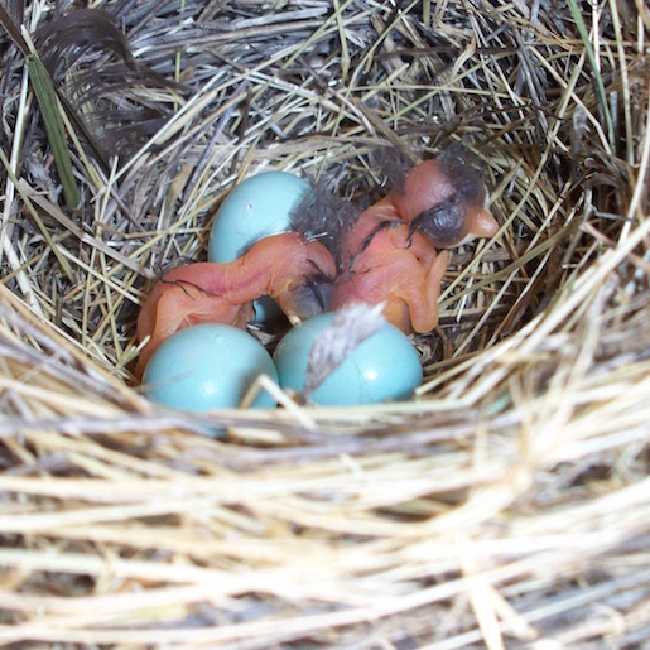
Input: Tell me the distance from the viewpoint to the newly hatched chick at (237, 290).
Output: Its depth is about 0.163 m.
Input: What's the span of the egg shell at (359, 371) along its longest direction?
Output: I'd guess 0.019 m.
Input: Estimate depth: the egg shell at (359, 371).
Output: The egg shell at (359, 371) sits about 0.143 m away.
